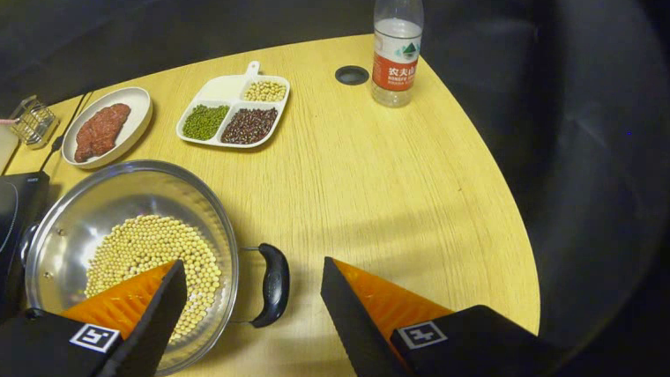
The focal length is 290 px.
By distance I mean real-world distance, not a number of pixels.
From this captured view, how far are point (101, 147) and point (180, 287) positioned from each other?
38.7cm

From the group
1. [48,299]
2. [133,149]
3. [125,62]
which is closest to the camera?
[48,299]

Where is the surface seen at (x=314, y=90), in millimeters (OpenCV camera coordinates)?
(-27, -172, 416)

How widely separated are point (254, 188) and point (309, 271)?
13.1 cm

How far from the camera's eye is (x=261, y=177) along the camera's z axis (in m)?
0.33

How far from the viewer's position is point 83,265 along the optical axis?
0.24 m

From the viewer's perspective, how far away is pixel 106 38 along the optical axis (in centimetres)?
36.1

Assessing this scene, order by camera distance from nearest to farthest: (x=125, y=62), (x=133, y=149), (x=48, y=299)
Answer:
(x=48, y=299) < (x=133, y=149) < (x=125, y=62)

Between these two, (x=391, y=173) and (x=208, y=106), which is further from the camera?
(x=208, y=106)

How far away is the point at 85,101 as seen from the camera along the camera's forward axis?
43.7 centimetres

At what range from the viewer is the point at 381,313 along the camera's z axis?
107 millimetres

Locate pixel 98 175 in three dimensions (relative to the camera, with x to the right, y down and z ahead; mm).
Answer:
(-272, -7, 246)

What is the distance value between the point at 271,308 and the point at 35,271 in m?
0.30

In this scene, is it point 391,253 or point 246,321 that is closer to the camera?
point 246,321

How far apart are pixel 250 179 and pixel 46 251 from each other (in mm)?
295

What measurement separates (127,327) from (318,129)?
1.120ft

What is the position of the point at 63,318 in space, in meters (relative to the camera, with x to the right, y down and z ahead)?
(-0.086, 0.059, 0.054)

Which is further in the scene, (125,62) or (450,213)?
(125,62)

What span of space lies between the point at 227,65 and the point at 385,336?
1.814ft

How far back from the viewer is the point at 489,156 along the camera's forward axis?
343 millimetres

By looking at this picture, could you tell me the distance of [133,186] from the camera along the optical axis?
0.883ft

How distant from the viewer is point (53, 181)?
324 mm

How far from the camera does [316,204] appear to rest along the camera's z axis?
31.4 cm
